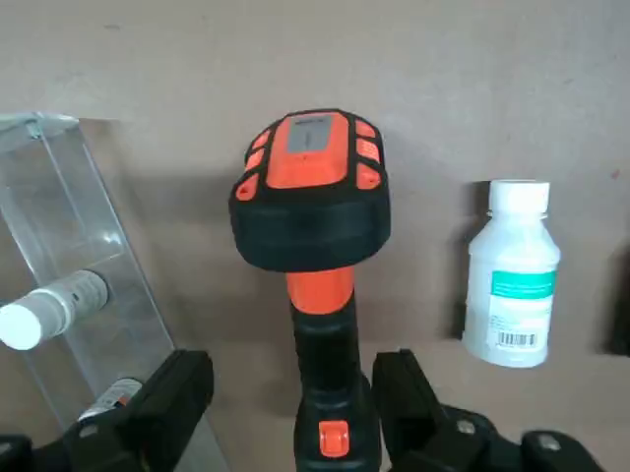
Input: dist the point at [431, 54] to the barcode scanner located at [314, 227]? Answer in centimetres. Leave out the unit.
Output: 13.6
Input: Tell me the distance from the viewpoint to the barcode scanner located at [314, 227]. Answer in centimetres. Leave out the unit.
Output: 14.3
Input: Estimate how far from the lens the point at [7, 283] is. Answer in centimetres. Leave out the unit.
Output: 26.2
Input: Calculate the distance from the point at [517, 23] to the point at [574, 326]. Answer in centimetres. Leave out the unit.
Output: 18.6
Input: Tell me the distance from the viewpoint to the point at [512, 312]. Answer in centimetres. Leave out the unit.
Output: 19.8
